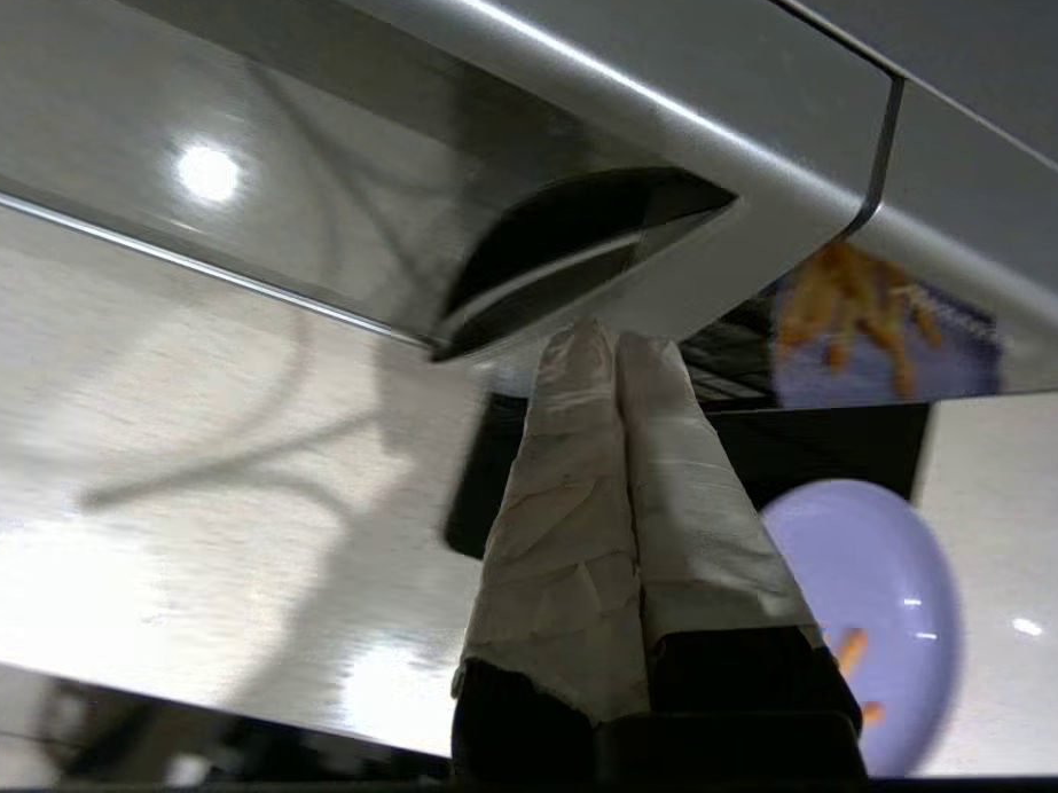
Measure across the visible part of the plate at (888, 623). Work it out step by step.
Actual size ≈ 17.4 cm
Edge pixels: (828, 481), (936, 734)
Size in the image = sqrt((936 - 828)^2 + (734 - 481)^2) = 275 px
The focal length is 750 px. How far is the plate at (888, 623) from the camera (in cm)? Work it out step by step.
Depth = focal length * actual size / size in the image = 750 * 17.4 / 275 = 47.5 cm
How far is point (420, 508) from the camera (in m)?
0.38
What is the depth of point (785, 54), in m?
0.12
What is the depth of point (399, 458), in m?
0.38
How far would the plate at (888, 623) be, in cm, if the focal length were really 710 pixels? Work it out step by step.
Depth = focal length * actual size / size in the image = 710 * 17.4 / 275 = 44.9 cm
